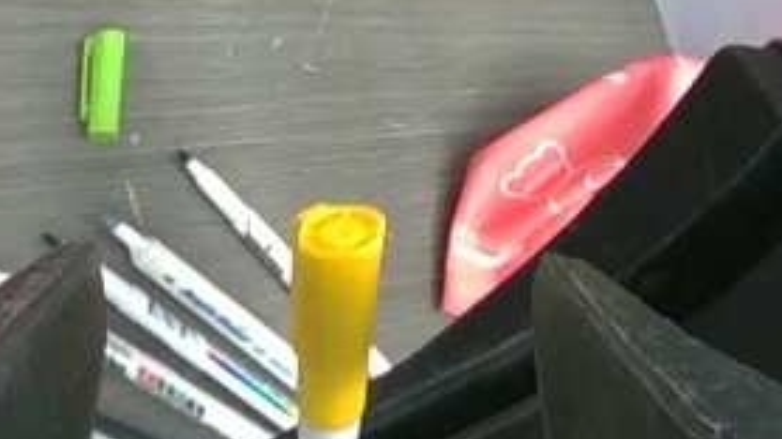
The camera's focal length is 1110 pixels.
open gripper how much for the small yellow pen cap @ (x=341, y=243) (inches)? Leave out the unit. 0.5
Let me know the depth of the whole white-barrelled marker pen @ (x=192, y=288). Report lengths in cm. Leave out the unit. 40.0
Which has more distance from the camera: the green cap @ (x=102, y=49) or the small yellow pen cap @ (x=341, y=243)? green cap
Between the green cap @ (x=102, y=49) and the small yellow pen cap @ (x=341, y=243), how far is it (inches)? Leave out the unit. 10.8
